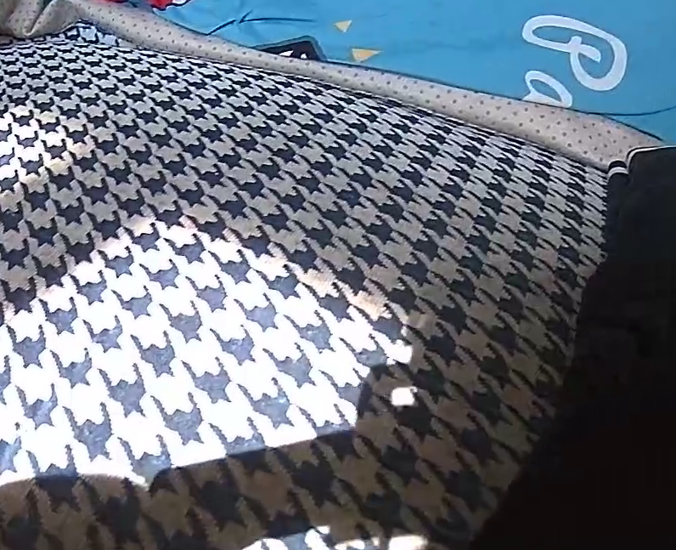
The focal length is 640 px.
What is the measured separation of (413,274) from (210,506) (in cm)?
15.7

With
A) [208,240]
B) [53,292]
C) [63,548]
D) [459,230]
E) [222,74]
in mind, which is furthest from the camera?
[222,74]

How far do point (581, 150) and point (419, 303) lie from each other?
24.4cm

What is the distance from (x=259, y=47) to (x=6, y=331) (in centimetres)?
33.3

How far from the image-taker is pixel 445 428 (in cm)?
22.8

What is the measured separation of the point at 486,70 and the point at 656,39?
0.462 ft

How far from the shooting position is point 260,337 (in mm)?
250

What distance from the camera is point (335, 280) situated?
288 mm

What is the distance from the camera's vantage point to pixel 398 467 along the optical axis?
210mm

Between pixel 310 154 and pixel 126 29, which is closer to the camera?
pixel 310 154

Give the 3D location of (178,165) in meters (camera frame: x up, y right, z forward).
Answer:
(0.065, -0.090, 0.352)

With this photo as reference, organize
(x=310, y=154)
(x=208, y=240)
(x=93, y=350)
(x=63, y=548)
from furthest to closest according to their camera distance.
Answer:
(x=310, y=154), (x=208, y=240), (x=93, y=350), (x=63, y=548)

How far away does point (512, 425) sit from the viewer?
0.770 ft

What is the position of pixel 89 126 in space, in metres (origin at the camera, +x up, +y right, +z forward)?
(0.101, -0.156, 0.377)

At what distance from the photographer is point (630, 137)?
444mm

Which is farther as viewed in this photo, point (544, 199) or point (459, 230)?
point (544, 199)

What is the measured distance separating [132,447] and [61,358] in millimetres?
52

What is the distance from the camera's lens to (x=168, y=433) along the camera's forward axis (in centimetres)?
20.4

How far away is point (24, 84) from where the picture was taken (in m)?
0.421

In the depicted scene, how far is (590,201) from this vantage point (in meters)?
0.393

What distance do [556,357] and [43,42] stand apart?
51.9cm

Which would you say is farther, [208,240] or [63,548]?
[208,240]

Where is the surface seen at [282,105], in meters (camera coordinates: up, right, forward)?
(0.119, -0.038, 0.431)
